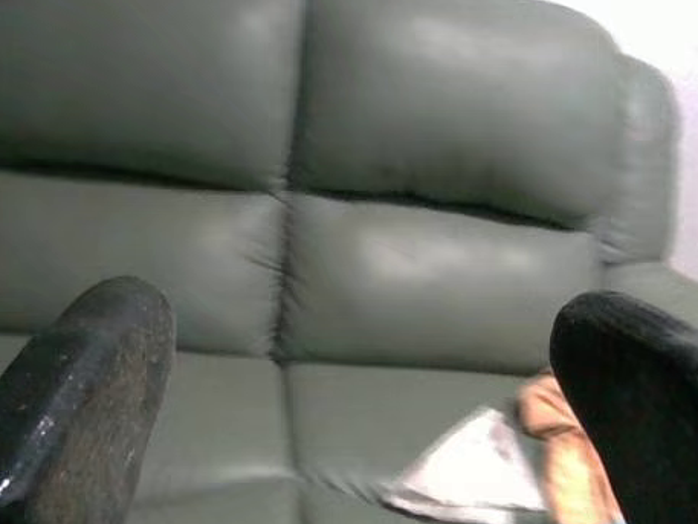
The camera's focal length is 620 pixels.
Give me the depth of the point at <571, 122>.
93.2 centimetres
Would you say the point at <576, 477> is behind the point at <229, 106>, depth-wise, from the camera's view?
No
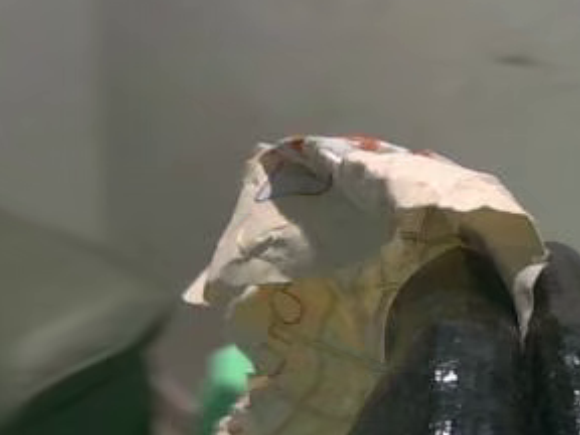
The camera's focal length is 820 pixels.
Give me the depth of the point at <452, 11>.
89.7 centimetres
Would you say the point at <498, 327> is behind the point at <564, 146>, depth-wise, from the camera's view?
No
